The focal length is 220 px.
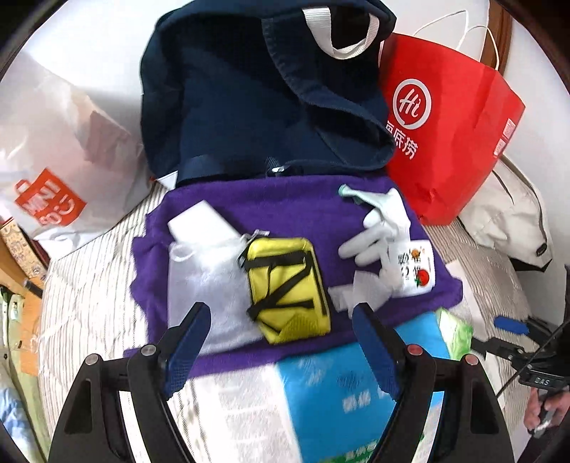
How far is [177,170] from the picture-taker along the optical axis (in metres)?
0.267

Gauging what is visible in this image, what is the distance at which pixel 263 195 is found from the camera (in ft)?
0.915

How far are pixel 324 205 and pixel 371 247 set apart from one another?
9.4 centimetres

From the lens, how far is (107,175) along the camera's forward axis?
0.667 ft

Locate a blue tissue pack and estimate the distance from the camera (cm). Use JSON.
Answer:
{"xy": [338, 384], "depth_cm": 12.8}

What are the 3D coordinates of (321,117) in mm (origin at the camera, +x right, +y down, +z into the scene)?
(59, -192, 278)

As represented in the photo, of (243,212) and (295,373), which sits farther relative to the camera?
(243,212)

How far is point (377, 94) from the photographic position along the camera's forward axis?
0.869 ft

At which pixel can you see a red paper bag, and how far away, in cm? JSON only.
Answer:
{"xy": [445, 125], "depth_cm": 18.8}

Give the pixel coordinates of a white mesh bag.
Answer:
(199, 263)

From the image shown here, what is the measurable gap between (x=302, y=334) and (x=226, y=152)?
0.229 meters

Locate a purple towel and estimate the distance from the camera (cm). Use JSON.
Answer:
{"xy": [285, 202], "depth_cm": 29.0}

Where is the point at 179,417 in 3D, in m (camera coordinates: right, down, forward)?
(-0.098, 0.164, 0.146)

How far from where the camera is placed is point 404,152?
278 mm

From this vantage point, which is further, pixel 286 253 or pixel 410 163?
pixel 410 163

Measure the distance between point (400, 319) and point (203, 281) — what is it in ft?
0.619

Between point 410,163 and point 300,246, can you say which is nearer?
point 300,246

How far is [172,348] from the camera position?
7.1cm

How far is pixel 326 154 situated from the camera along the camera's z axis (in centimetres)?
30.3

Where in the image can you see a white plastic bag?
[53, 153]

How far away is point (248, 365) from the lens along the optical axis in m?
0.162

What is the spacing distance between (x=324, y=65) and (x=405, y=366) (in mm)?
307

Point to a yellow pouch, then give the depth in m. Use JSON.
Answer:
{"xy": [286, 288], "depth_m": 0.205}
